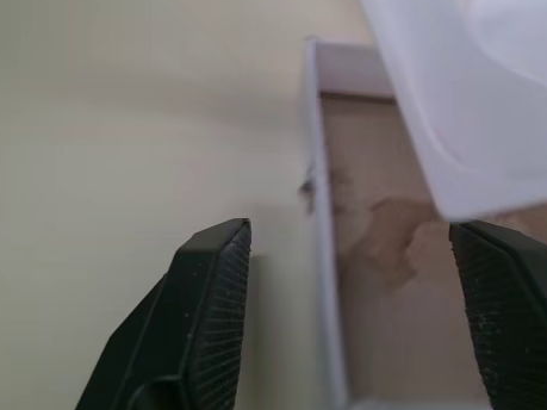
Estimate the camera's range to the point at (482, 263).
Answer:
7.9 cm
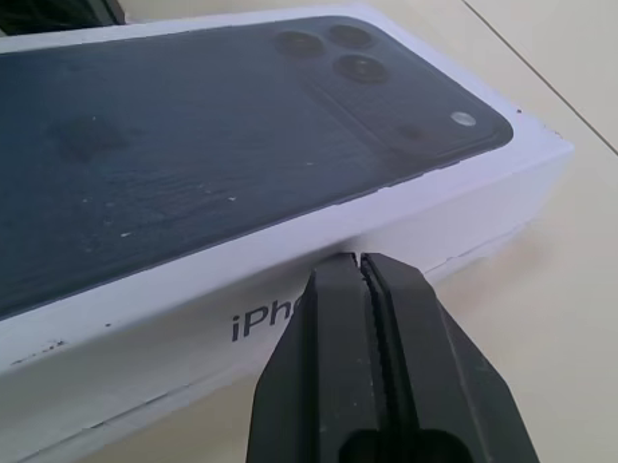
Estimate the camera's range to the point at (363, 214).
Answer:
10.3 cm
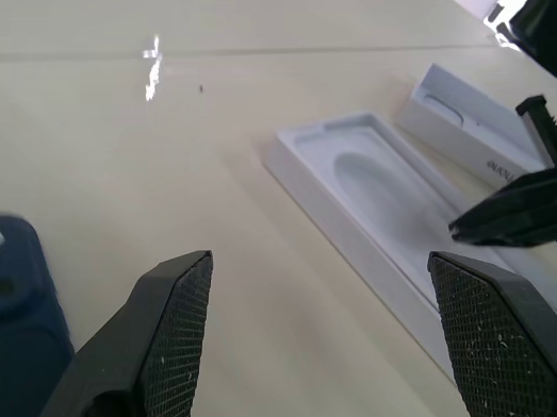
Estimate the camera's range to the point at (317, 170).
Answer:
23.7 cm
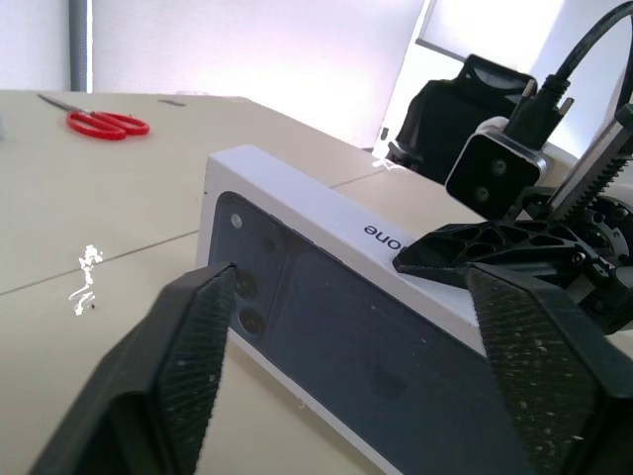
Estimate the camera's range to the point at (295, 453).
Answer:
18.6 cm
